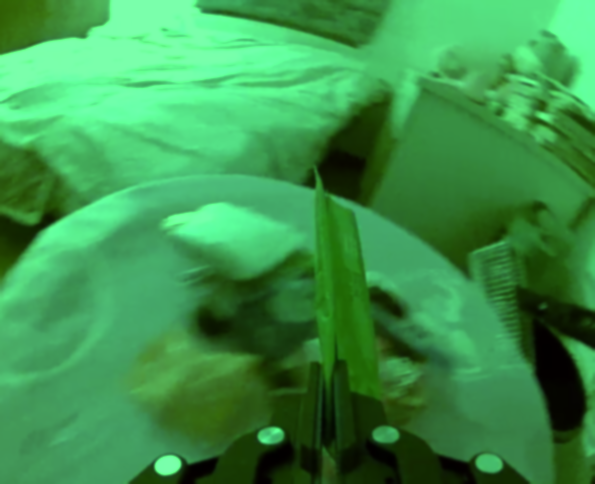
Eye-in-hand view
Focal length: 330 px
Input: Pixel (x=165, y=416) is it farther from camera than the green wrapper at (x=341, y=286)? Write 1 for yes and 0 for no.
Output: 1
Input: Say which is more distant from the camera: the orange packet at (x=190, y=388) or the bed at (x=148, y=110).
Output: the bed
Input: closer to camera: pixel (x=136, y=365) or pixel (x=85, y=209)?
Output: pixel (x=136, y=365)
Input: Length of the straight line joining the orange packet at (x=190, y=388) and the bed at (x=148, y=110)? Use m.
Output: 0.718 meters
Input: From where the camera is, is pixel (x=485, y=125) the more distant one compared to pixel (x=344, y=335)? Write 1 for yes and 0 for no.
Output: 1
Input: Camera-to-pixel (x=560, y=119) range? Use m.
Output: 0.606 meters
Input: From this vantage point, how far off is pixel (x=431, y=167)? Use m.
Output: 0.788 meters
